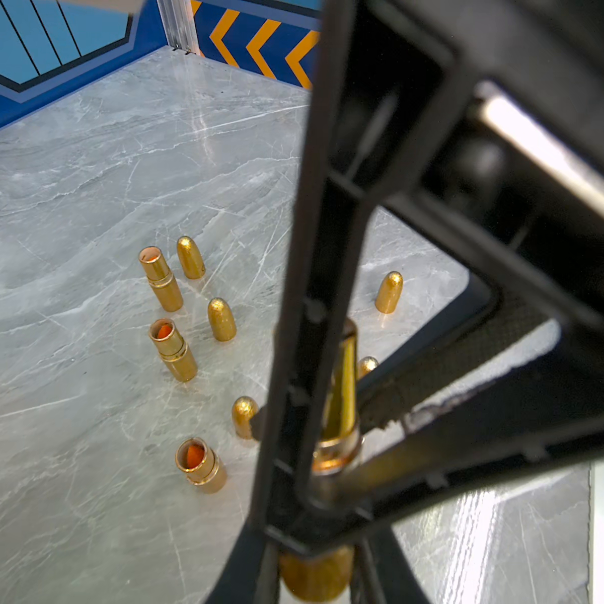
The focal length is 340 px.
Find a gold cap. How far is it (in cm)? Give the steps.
Pixel: (188, 252)
Opposite edges: (181, 236), (198, 278)
Apparent size = sqrt((198 - 181)**2 + (278 - 236)**2) = 45 px
Physical size ~ 3.9 cm
Depth = focal length * physical size / apparent size = 340 * 3.9 / 45 = 29.5 cm
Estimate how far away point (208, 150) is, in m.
0.43
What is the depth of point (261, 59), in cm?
61.5
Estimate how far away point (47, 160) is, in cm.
40.4
